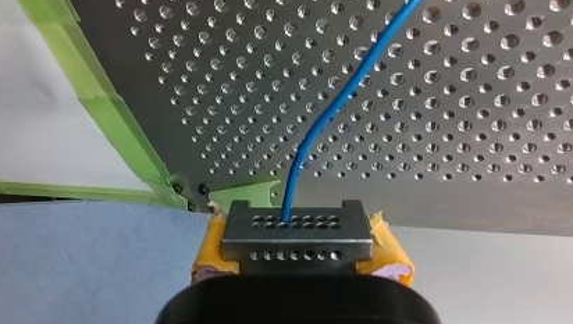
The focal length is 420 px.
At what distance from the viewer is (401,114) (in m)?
0.283

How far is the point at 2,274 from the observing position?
0.597 meters

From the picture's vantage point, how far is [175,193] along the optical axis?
0.429 metres

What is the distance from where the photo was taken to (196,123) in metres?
0.343

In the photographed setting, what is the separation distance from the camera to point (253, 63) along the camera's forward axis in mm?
284

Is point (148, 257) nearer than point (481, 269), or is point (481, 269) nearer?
point (481, 269)

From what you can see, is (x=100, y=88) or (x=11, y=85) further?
(x=11, y=85)

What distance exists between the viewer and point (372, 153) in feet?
1.041

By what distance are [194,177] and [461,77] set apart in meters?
0.254

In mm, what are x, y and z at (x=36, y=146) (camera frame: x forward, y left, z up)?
(440, 260, 16)

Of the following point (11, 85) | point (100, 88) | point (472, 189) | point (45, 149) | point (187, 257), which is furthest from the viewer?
point (187, 257)

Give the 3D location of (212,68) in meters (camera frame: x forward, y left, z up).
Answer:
(0.297, 0.052, 0.065)

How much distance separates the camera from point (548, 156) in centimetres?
28.0

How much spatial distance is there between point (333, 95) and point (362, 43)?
4.4 centimetres

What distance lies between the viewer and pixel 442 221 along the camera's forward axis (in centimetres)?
35.6

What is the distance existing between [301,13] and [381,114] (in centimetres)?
9.0

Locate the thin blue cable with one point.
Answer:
[326, 118]

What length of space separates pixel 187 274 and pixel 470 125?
0.412 meters
